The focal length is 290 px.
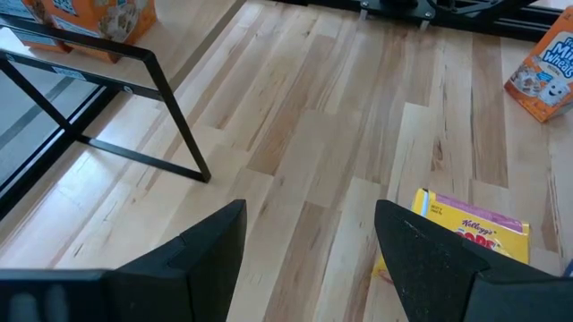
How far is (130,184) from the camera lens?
350 mm

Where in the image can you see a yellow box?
(470, 237)

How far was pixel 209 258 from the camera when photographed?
6.9 centimetres

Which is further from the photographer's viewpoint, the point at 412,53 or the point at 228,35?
the point at 228,35

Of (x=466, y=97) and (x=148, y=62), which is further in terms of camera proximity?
(x=466, y=97)

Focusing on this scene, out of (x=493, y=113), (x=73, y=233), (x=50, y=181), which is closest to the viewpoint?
(x=73, y=233)

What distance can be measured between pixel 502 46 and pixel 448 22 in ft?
0.315

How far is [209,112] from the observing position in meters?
0.410

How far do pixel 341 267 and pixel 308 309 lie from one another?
52 mm

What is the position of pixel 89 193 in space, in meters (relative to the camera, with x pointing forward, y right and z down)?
(0.345, -0.238, 0.036)

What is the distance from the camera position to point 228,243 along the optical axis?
0.082m

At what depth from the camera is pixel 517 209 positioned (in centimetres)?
32.3

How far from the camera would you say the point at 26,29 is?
22.0 cm

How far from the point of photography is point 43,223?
0.326 metres

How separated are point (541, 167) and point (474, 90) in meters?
0.138

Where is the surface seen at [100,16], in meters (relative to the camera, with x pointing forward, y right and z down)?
(0.221, -0.145, -0.114)

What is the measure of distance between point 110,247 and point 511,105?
545 mm
